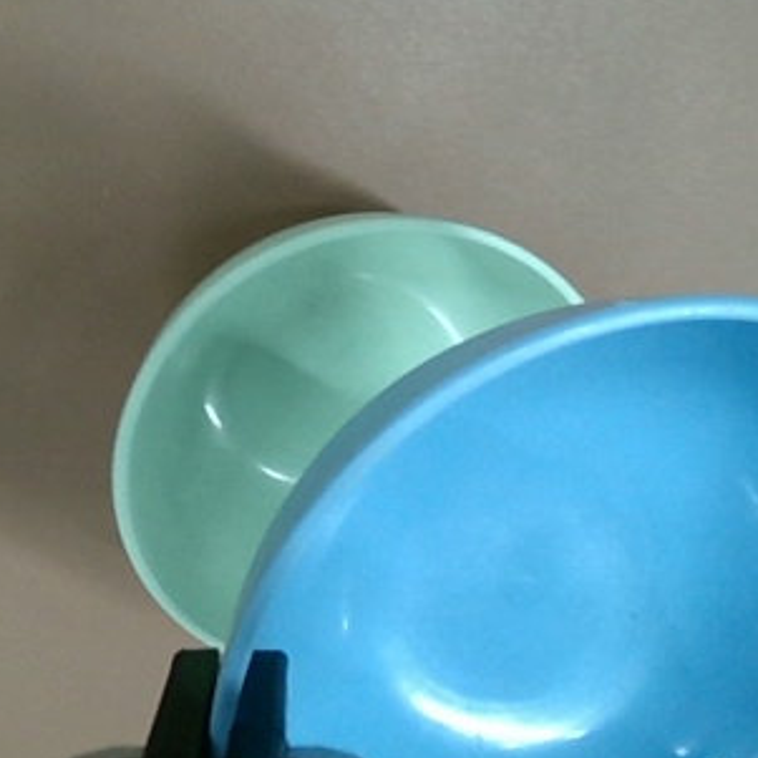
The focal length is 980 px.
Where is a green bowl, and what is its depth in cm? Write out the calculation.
Pixel: (323, 313)
Endpoints: (126, 546), (460, 225)
Apparent span = √((460 − 126)² + (546 − 225)²) = 463 px
Physical span ≈ 12.5 cm
Distance = focal length × physical span / apparent span = 980 × 12.5 / 463 = 26.5 cm
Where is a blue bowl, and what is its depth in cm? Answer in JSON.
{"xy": [681, 572], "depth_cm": 18.2}
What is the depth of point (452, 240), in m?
0.26
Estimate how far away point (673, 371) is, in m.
0.16
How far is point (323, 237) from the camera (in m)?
0.26
